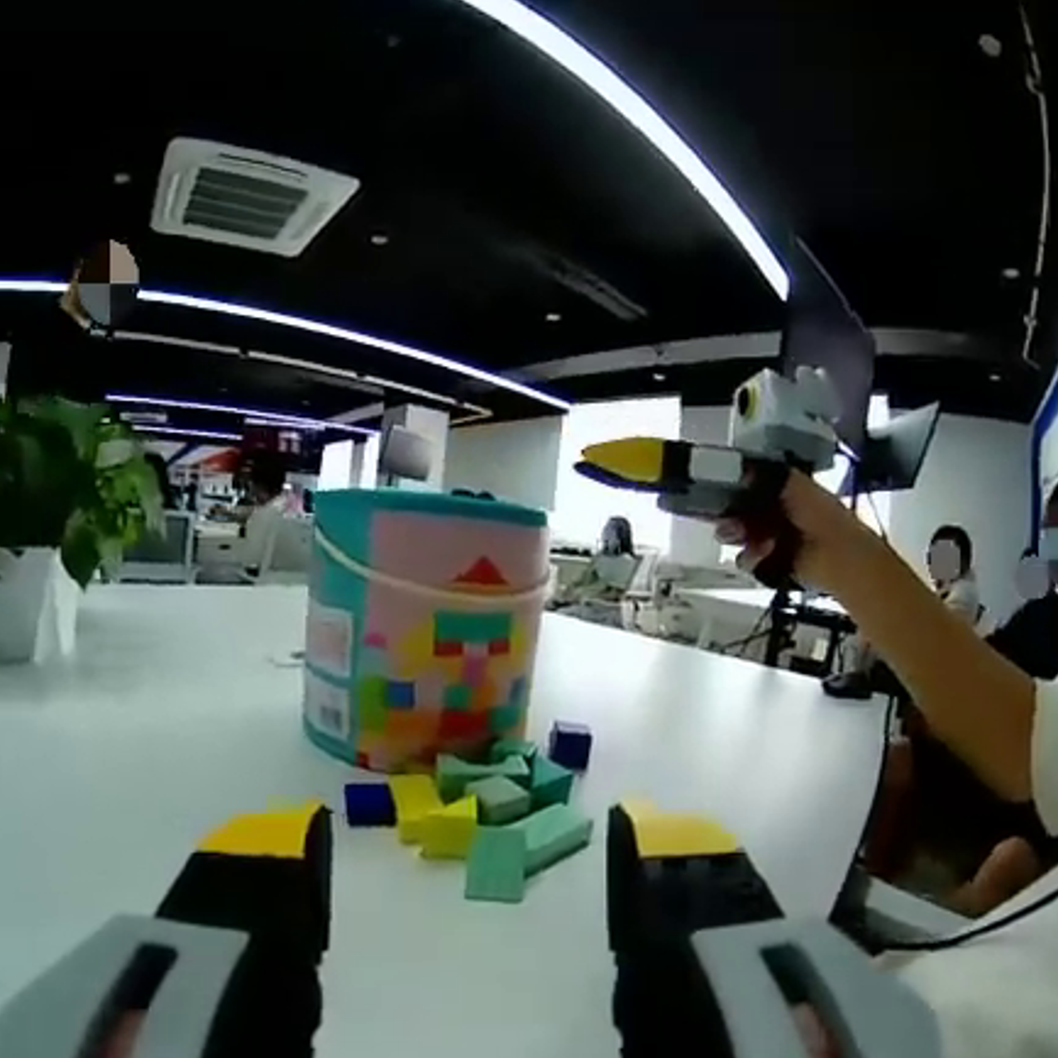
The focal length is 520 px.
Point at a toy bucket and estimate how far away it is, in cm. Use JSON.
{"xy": [426, 580], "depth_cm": 33.9}
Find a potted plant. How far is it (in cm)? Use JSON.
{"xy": [23, 494], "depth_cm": 35.7}
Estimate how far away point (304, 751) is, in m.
0.375
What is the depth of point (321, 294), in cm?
367.2
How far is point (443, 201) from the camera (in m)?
2.398
